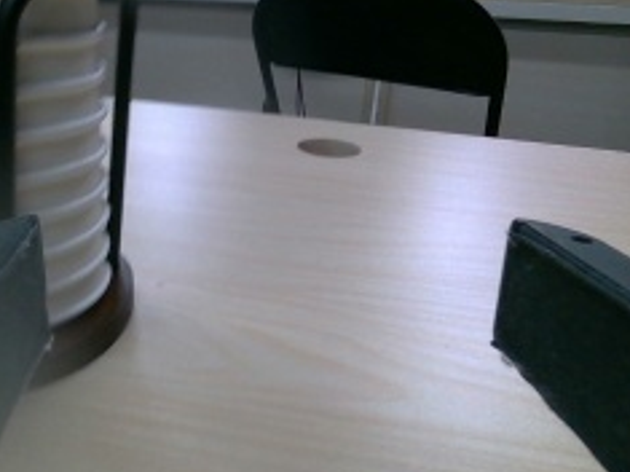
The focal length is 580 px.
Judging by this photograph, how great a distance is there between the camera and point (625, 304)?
7.8 centimetres

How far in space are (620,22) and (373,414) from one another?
149.6 centimetres

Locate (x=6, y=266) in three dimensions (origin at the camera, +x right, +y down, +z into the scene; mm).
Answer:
(-44, 5, 78)

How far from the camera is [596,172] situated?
456 millimetres

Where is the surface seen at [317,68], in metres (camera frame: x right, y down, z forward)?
(0.002, -0.305, 1.063)

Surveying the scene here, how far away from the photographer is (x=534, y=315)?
9.3 cm

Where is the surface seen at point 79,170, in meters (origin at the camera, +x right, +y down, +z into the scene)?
(-0.077, -0.021, 0.180)

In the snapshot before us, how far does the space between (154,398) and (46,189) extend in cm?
7.7

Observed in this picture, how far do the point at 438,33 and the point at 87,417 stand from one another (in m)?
0.884

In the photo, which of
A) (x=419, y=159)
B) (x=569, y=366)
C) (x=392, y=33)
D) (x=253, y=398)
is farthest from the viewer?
(x=392, y=33)

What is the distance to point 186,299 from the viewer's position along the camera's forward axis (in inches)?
9.67

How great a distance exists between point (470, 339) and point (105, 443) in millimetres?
143

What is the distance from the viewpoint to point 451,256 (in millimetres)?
308

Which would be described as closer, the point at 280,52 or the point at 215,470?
the point at 215,470

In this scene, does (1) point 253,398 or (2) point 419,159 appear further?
(2) point 419,159

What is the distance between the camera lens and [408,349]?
0.230 m

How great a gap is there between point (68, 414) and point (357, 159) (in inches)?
12.08

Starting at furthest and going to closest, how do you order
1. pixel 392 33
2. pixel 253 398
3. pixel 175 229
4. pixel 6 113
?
pixel 392 33 → pixel 175 229 → pixel 253 398 → pixel 6 113

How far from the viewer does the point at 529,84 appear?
1.509m

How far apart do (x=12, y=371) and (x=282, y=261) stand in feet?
0.678

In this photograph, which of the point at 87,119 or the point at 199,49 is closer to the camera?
the point at 87,119

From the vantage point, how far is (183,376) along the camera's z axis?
0.655ft

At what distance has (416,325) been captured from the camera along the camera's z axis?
9.70 inches
